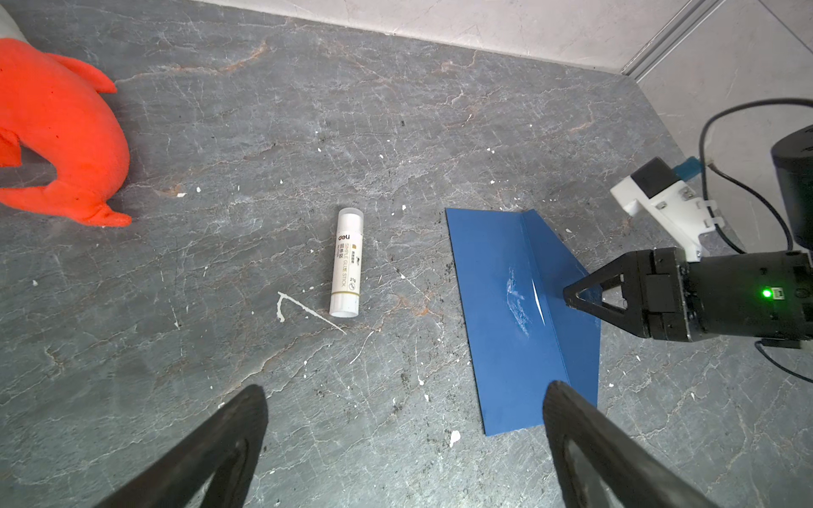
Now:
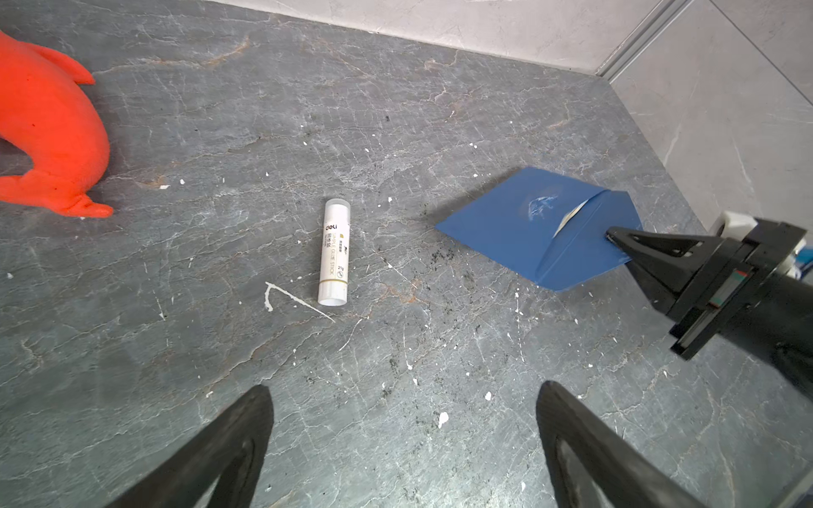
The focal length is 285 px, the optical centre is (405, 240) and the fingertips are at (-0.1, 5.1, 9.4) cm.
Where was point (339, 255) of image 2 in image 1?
[352, 266]
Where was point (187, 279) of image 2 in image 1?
[202, 288]
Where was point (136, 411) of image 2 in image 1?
[151, 420]
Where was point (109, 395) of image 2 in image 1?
[125, 403]
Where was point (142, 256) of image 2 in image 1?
[159, 265]
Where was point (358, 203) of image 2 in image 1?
[371, 211]
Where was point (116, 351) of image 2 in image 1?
[132, 360]
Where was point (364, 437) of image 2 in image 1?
[374, 454]
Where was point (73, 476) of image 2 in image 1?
[90, 484]
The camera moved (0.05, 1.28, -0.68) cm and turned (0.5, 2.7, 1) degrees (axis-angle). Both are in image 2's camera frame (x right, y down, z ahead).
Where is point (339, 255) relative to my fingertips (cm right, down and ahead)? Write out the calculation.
Match in image 1: (352, 266)
Lens distortion: small
Corrected for the turn = (352, 266) rotated by (-0.5, -2.7, -1) degrees = (338, 270)
Shift in y = 270 - 255 = 15 px
Pixels from centre = 270 - 240 = 30 px
Depth = (focal length * move down - pixels from centre * move ahead) / shift = (285 * 1.28 - 30 * (-0.68)) / 15 = (364.8 - (-20.4)) / 15 = 385.2 / 15 = 25.7 cm
Right of the camera: about -6.0 cm
Down from the camera: about 1.2 cm
From the fingertips = (right, down, depth) - fingertips = (-6.0, 1.2, 25.7) - (-0.1, 5.1, 9.4) = (-5.9, -3.9, 16.3) cm
Between the fingers? no
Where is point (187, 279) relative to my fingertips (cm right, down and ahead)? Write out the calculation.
Match in image 1: (202, 288)
Lens distortion: small
Corrected for the turn = (202, 288) rotated by (-0.5, -2.7, -1) degrees = (182, 296)
Shift in y = 296 - 279 = 17 px
Pixels from centre = 296 - 240 = 56 px
Depth = (focal length * move down - pixels from centre * move ahead) / shift = (285 * 1.28 - 56 * (-0.68)) / 17 = (364.8 - (-38.08)) / 17 = 402.88 / 17 = 23.7 cm
Right of the camera: about -18.2 cm
Down from the camera: about 3.1 cm
From the fingertips = (right, down, depth) - fingertips = (-18.2, 3.1, 23.7) - (-0.1, 5.1, 9.4) = (-18.1, -2.0, 14.3) cm
Between the fingers? no
